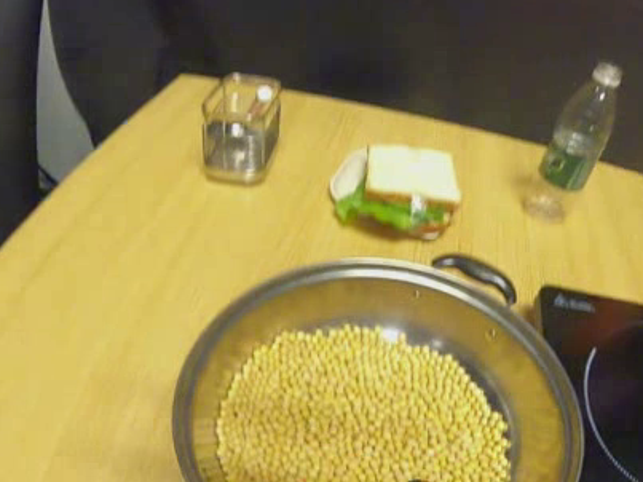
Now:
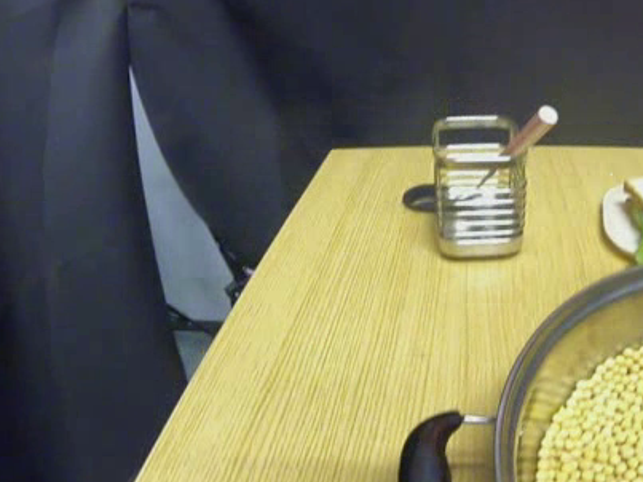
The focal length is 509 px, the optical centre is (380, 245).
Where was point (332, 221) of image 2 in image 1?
[149, 134]
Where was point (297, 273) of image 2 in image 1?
[103, 173]
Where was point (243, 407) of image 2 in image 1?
[31, 261]
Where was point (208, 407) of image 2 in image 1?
[12, 258]
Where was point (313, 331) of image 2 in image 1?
[91, 218]
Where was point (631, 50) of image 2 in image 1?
[450, 37]
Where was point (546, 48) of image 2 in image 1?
[375, 22]
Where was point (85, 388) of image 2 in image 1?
out of view
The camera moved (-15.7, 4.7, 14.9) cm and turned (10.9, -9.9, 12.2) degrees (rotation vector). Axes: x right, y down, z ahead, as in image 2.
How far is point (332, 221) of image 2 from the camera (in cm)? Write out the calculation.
In image 1: (149, 134)
Lens distortion: too large to triangulate
Estimated depth: about 49.0 cm
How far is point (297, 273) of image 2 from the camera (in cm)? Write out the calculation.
In image 1: (103, 173)
Lens distortion: too large to triangulate
Estimated depth: about 41.8 cm
